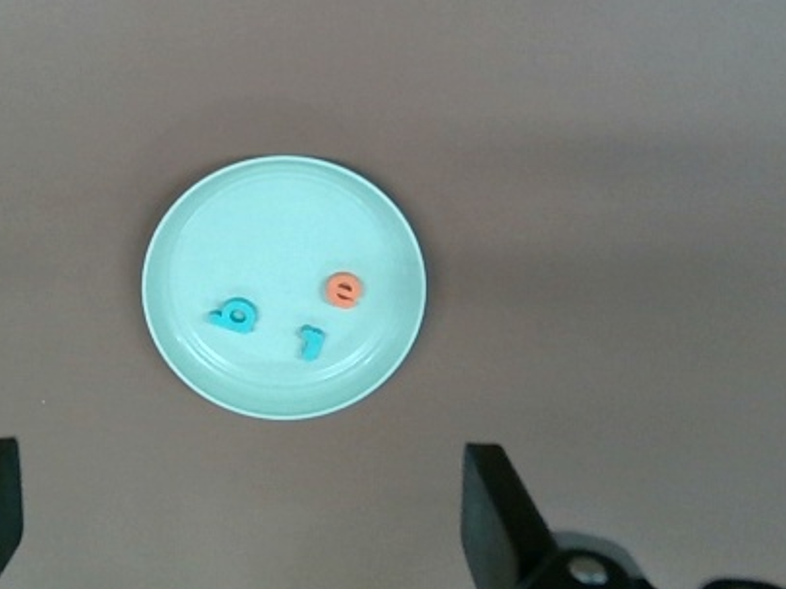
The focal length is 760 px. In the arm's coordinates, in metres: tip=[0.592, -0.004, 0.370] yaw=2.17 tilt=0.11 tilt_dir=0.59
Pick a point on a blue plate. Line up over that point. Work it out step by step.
Blue plate: at (248, 323)
Going straight down, the gripper lands at: (277, 158)
Offset right in the picture ≈ -0.024 m
Offset up in the picture ≈ -0.125 m
Picture right, in the arm's axes = (cos(yaw), sin(yaw)) = (cos(2.17), sin(2.17)) = (-0.564, 0.826)
Picture up, in the arm's axes = (-sin(yaw), cos(yaw)) = (-0.826, -0.564)
Move = offset right · picture right + offset up · picture up = -0.024 · (-0.564, 0.826) + (-0.125) · (-0.826, -0.564) = (0.117, 0.051) m
Goal = tip + move = (0.592, -0.004) + (0.117, 0.051) = (0.709, 0.047) m
Length of the move = √(0.117² + 0.051²) = 0.128 m
Lined up already (within 0.02 m)? 0.128 ≥ 0.02, so no
